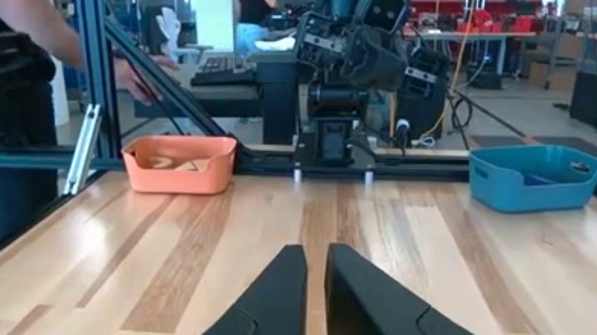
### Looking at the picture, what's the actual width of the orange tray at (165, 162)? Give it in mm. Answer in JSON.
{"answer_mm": 148}

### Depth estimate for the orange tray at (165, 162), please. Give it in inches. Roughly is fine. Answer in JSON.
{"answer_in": 29}

